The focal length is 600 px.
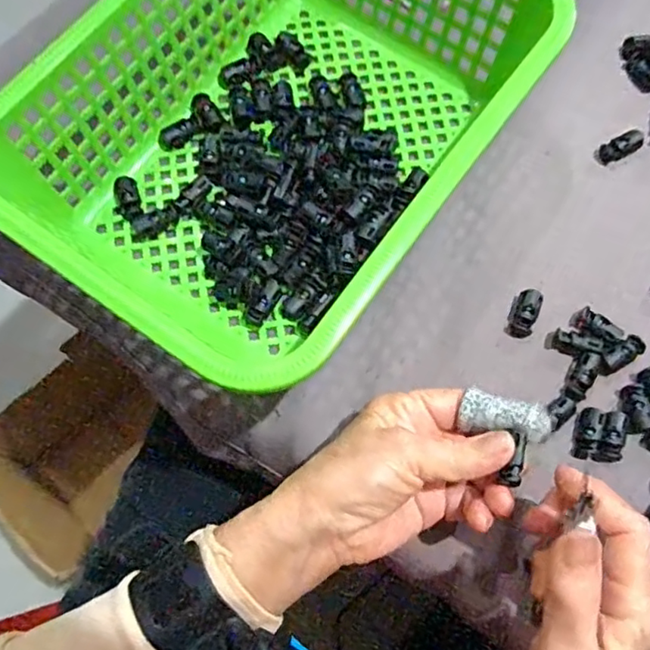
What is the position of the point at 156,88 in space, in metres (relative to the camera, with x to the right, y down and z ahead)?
(-0.104, -0.145, 0.389)

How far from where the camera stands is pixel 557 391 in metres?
0.341

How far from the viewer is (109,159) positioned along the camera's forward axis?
0.382 m

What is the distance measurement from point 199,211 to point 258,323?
83 mm

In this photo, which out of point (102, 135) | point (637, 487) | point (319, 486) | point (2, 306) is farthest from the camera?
point (2, 306)

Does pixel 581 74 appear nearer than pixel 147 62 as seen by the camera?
No

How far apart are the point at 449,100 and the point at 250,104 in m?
0.134

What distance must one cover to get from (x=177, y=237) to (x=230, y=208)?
3.8cm

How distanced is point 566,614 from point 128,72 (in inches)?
14.53

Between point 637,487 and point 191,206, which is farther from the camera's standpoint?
point 191,206

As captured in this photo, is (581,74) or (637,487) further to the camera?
(581,74)

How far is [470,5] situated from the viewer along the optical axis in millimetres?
383

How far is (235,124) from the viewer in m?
0.400

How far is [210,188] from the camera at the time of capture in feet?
1.263

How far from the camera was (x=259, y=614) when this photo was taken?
0.262m

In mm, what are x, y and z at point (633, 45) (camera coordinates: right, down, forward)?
(211, -189, 418)

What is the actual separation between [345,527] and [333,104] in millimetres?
277

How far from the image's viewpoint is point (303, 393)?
334mm

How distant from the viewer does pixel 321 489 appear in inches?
10.47

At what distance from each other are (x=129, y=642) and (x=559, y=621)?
0.182 m

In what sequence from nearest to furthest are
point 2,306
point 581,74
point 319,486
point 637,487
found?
point 319,486
point 637,487
point 581,74
point 2,306

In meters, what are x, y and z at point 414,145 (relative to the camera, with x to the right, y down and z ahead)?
(0.059, -0.116, 0.400)

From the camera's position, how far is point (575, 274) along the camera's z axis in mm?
370
